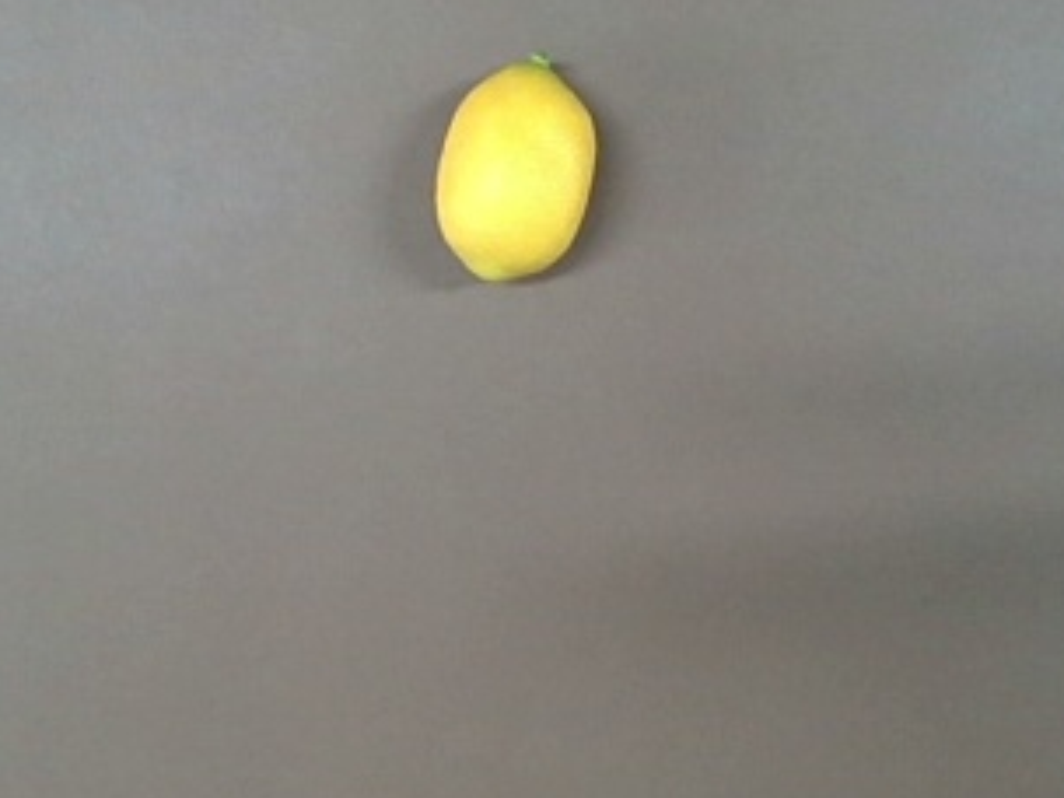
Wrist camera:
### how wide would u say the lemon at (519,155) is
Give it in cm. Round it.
About 6 cm

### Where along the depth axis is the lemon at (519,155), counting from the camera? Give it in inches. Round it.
About 20 in

